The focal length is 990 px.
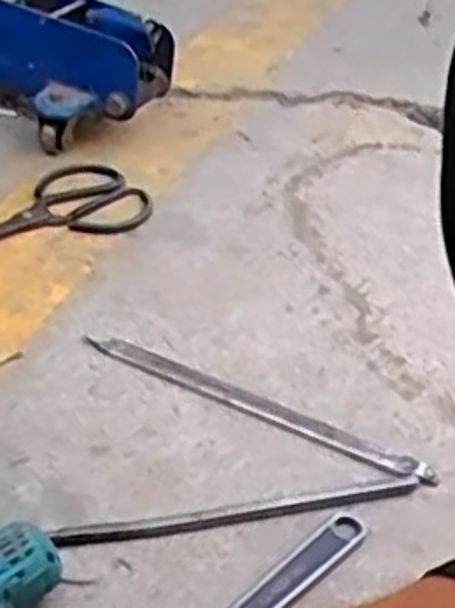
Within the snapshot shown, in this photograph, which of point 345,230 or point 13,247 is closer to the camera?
point 13,247

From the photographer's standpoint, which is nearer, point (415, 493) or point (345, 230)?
point (415, 493)

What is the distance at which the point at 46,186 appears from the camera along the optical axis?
96.3 cm

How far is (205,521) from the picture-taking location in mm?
676

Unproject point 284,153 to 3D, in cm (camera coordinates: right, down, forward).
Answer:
(6.1, -16.4, 109.5)

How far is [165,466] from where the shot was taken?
715mm

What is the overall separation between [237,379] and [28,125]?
411 mm

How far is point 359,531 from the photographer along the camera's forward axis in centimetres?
68.6

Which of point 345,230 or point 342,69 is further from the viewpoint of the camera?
point 342,69

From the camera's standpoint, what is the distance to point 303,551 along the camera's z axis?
26.20 inches

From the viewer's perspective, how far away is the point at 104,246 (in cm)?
91.5

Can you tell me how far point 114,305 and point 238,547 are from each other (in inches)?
10.47

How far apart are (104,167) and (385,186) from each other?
0.300 m

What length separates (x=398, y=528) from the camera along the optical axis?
2.289ft

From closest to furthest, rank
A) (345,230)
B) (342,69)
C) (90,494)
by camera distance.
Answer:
1. (90,494)
2. (345,230)
3. (342,69)

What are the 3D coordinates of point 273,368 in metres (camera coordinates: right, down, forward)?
(0.038, 0.053, 0.815)

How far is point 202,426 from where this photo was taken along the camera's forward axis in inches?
29.51

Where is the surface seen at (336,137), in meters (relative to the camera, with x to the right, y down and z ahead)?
(0.123, -0.189, 1.146)

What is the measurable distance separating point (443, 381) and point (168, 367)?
0.225 meters

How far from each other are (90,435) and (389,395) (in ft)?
0.799

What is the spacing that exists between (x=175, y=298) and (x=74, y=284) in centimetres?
9.0

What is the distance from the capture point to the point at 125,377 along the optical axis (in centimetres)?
78.1

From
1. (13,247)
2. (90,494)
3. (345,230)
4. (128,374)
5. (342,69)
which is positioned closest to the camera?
(90,494)
